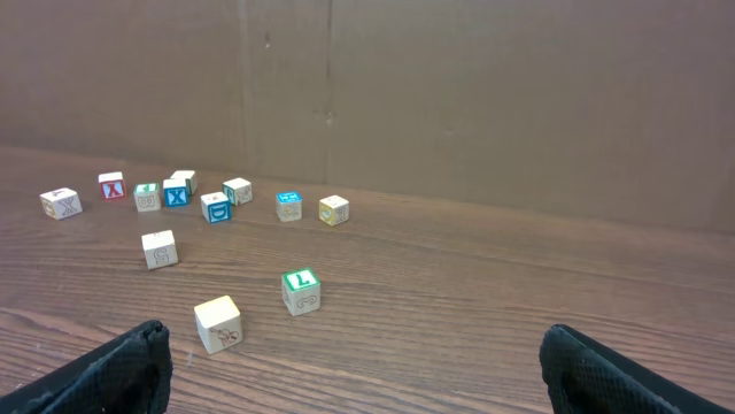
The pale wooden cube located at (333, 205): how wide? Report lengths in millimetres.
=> That'd be about 40 mm.
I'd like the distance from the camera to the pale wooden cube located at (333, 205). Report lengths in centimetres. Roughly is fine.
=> It's 51 cm away.
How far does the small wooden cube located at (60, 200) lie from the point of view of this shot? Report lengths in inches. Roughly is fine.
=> 19 in.
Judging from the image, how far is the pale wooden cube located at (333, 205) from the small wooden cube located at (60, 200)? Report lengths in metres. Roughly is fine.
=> Around 0.35 m.
